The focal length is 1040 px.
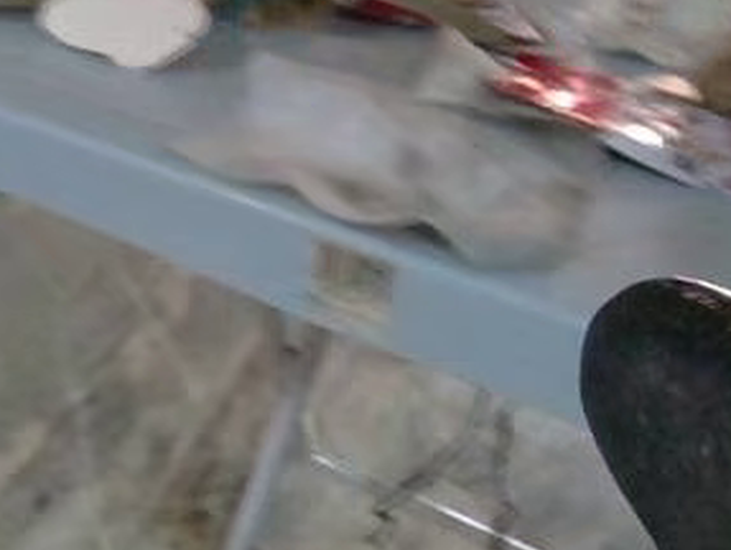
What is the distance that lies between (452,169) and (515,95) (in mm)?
64

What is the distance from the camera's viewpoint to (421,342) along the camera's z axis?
0.378 metres

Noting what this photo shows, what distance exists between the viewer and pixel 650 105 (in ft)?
1.668

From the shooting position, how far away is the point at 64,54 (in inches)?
19.46

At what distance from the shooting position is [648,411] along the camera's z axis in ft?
0.322

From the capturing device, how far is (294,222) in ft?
1.265

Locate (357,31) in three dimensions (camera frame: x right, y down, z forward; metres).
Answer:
(-0.005, -0.133, 0.569)

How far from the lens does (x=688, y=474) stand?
0.092 meters

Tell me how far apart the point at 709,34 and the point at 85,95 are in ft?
1.132

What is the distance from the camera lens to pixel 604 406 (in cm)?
10.6

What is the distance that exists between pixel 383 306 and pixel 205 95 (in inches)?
6.12

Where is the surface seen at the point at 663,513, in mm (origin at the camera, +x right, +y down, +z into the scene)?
(25, 20, 96)

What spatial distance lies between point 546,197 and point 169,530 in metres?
0.905

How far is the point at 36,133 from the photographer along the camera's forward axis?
1.404ft

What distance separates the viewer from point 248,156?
1.387 ft

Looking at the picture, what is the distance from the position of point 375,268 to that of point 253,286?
0.053 metres

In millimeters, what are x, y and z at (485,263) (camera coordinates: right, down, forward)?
(40, -5, 373)
